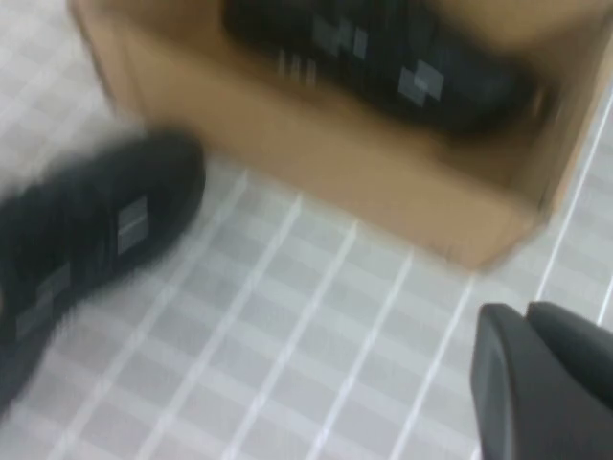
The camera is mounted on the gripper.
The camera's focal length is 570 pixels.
Along the viewing direction, how far away is the spot at <387, 181>?
36.1 cm.
Find the box and give the pixel.
<316, 144>
Roughly how far is the spot at <36, 273> from the spot at <17, 346> in the actual scene?
4.4 cm.
